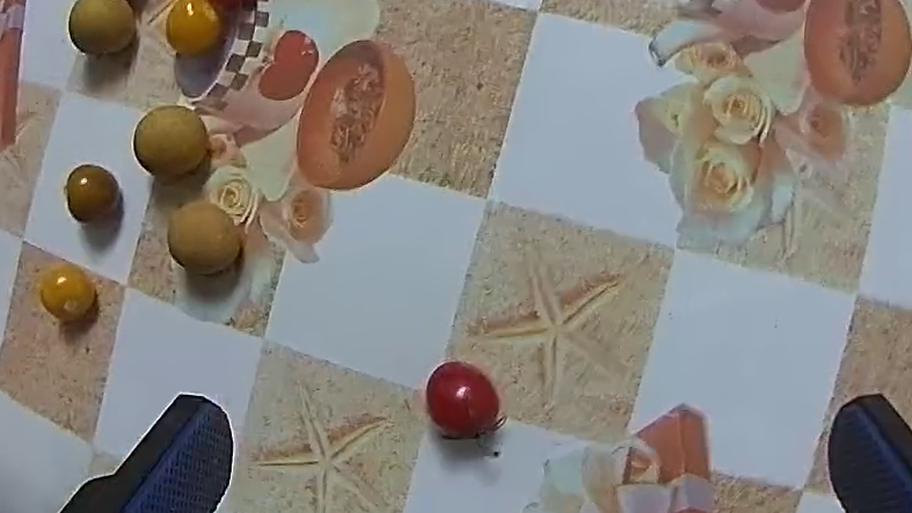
Numbering the items starting from the image's left edge, which gets number 1, the red cherry tomato at (464, 404) or the tan round fruit at (168, 138)? the tan round fruit
If the photo were rotated 180 degrees, which side of the tan round fruit at (168, 138) would the red cherry tomato at (464, 404) be on, right or left? left
